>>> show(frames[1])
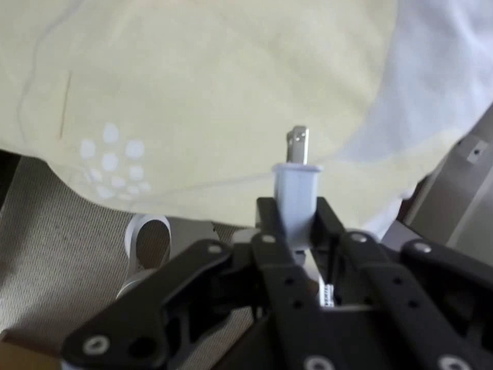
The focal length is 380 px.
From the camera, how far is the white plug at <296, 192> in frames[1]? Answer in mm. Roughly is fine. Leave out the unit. 153
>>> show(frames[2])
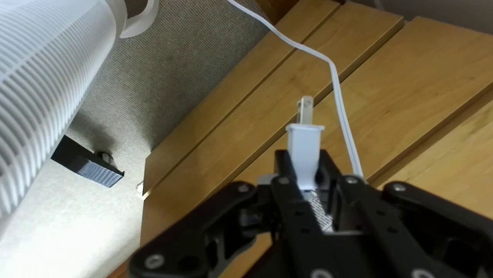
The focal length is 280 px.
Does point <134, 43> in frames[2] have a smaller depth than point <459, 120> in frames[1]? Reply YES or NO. NO
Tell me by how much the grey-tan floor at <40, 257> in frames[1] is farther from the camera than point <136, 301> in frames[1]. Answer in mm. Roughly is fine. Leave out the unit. 934
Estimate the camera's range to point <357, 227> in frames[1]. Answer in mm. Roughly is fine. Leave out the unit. 283
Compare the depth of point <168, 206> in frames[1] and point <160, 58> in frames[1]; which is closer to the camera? point <160, 58> in frames[1]
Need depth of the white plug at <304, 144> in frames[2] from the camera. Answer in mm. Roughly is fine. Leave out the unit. 153
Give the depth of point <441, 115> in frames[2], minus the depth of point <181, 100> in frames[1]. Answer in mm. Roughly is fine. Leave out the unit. 124
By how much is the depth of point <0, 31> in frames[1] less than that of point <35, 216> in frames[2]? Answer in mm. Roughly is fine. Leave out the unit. 955
